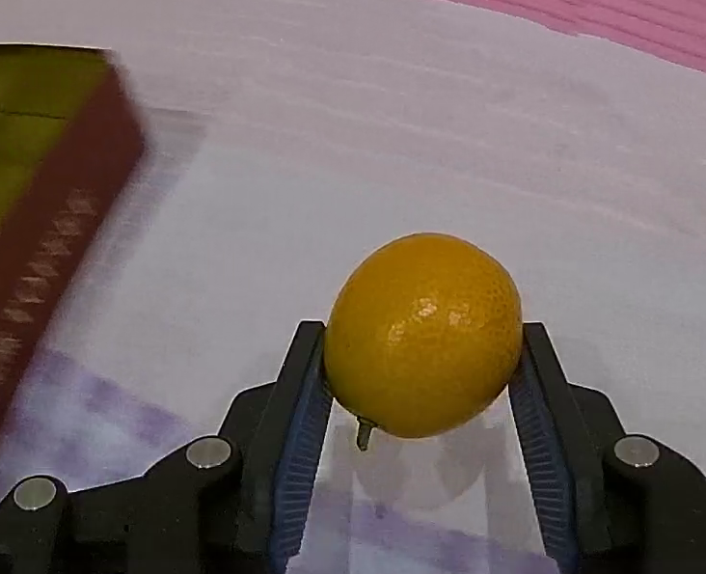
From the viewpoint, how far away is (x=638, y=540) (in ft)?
0.215

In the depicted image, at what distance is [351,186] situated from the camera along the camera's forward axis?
0.233m

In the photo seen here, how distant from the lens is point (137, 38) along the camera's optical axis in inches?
12.19

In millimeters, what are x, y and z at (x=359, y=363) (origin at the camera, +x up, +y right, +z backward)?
(-13, 1, -102)

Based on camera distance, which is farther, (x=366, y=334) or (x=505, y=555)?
(x=505, y=555)

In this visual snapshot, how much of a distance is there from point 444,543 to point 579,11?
0.901ft

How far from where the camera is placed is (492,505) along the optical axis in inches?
6.52

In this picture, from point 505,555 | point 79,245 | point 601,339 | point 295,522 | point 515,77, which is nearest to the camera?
point 295,522

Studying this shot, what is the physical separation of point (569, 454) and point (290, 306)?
139 millimetres

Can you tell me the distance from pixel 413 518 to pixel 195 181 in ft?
0.523

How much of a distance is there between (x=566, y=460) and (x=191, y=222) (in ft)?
0.612

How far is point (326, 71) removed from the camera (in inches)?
10.72

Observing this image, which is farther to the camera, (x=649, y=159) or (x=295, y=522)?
(x=649, y=159)

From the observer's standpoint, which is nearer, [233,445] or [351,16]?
[233,445]

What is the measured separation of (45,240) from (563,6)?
11.16 inches

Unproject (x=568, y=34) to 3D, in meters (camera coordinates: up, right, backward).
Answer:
(0.129, 0.111, -0.273)

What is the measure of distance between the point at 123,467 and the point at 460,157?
174 millimetres

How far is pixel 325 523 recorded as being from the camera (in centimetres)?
16.8

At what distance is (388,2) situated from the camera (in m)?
0.300

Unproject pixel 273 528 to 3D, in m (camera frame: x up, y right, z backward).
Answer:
(-0.033, -0.011, -0.075)

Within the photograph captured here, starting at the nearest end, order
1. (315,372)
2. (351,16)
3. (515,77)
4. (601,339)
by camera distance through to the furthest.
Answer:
(315,372) < (601,339) < (515,77) < (351,16)

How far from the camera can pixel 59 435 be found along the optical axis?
18.9cm

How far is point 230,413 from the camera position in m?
0.098
